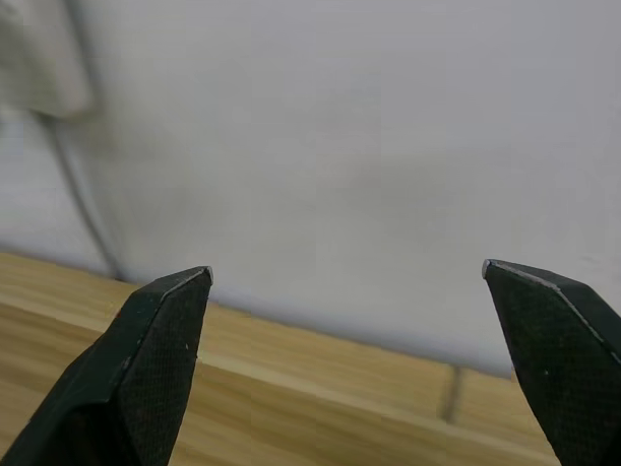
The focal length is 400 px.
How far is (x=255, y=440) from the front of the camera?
263mm

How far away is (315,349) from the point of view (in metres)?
0.315

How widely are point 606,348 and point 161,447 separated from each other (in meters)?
0.077

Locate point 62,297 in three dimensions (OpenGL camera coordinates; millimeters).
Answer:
(-234, -61, -373)

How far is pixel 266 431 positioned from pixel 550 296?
24.0 centimetres

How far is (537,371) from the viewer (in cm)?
7.8

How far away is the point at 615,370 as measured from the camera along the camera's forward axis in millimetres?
60

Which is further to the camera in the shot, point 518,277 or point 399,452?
point 399,452

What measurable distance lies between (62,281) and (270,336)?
22.2cm

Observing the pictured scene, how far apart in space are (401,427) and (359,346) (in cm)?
6.9

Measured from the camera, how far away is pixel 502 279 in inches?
3.71

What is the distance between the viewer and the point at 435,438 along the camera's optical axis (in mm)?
259

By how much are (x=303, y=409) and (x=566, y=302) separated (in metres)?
0.241

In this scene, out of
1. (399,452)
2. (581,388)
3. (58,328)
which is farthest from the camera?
(58,328)

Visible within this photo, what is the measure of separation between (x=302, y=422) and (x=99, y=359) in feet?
0.776

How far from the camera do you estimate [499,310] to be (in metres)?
0.097

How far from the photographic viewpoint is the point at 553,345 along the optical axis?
0.240 feet

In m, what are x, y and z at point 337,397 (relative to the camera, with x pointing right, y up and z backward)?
(0.020, -0.119, -0.284)

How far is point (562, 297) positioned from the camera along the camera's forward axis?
0.073 meters

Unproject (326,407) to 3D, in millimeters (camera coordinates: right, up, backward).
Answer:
(11, -124, -279)

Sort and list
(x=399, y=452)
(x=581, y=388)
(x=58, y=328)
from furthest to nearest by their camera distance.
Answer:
(x=58, y=328) → (x=399, y=452) → (x=581, y=388)

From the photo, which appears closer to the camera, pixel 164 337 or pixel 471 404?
pixel 164 337

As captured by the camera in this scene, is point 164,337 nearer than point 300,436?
Yes
